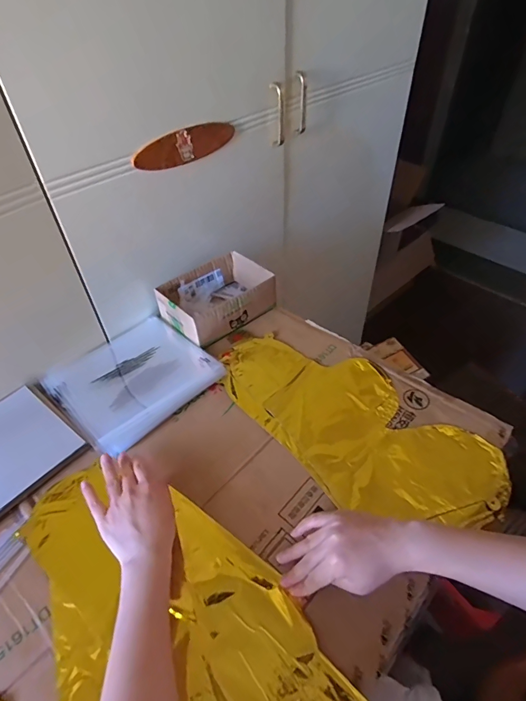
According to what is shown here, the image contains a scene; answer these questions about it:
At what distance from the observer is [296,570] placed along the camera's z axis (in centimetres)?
43.1

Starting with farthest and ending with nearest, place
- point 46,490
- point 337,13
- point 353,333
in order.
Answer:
point 353,333, point 337,13, point 46,490

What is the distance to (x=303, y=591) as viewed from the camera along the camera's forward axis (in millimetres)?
427

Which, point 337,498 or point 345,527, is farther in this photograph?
point 337,498

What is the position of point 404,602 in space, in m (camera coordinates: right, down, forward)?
(0.151, 0.269, 0.429)

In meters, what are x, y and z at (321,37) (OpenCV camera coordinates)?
(0.150, -0.803, 1.031)

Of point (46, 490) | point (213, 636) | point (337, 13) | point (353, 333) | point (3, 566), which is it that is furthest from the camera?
point (353, 333)

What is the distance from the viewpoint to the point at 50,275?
641mm

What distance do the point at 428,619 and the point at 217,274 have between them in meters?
0.774

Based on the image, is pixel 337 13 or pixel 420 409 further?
pixel 337 13

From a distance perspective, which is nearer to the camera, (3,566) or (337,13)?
(3,566)

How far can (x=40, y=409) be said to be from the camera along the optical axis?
598mm

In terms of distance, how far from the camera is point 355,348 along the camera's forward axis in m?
0.690

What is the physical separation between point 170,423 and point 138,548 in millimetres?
198

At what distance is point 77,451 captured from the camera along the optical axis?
55.4 cm

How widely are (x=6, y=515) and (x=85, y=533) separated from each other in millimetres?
114

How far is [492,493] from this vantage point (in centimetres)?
51.5

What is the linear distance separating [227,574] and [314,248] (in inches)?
46.42

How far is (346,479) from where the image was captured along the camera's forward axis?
515 millimetres

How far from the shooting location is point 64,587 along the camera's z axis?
1.445 ft

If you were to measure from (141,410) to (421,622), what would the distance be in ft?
2.173

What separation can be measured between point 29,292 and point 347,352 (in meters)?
0.524

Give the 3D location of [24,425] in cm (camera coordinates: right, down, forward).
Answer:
(-34.6, 10.9, 58.2)
